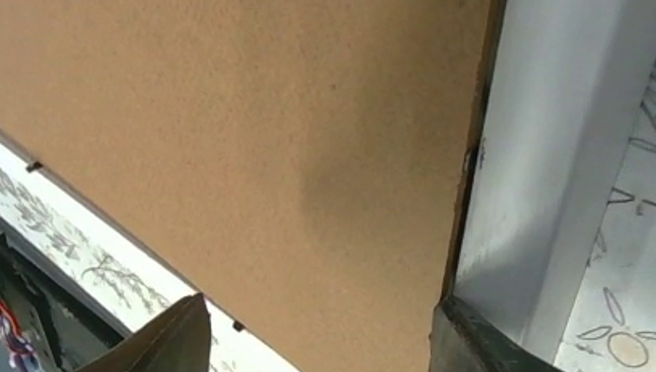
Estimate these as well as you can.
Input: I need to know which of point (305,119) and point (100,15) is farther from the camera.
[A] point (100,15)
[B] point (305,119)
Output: A
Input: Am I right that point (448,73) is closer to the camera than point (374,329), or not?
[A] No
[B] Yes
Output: B
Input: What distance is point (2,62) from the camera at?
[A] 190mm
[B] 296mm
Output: B
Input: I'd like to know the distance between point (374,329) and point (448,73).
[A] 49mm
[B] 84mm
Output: B
